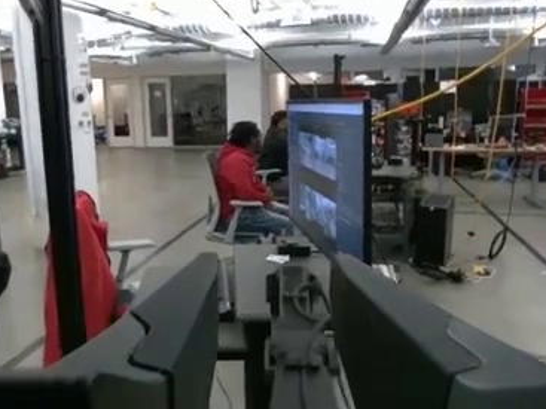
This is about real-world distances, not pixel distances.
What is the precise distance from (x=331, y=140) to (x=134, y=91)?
474.1 cm

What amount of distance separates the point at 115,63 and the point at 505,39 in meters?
4.499

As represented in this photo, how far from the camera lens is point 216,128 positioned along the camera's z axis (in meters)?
5.725

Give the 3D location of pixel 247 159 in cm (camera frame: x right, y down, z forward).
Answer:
(-19.9, -33.7, 361.0)

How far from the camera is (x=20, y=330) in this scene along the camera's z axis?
303.0 centimetres

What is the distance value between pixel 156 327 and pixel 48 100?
0.713 meters

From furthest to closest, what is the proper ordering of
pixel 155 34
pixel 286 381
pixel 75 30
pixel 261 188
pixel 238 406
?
pixel 155 34 > pixel 75 30 > pixel 261 188 > pixel 238 406 > pixel 286 381

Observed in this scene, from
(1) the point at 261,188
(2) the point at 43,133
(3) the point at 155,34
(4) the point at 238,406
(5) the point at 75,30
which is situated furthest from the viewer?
(3) the point at 155,34

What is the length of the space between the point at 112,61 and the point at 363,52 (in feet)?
9.588

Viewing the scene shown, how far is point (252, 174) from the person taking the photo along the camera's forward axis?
3573mm

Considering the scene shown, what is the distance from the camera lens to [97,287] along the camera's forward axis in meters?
1.797

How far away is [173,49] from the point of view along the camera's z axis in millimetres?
5436

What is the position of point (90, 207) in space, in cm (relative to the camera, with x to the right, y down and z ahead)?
(-79.4, 1.2, 202.3)

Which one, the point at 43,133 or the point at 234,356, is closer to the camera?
the point at 43,133

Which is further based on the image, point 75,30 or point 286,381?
point 75,30

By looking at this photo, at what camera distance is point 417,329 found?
72mm

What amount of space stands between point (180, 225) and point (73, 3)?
7.583 feet

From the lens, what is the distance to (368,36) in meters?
5.610

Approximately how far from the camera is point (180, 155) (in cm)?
586.7

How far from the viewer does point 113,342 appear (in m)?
0.065

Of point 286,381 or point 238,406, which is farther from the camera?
point 238,406

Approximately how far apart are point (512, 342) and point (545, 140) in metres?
3.726

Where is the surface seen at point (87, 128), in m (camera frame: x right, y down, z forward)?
(-1.822, -0.743, 4.546)
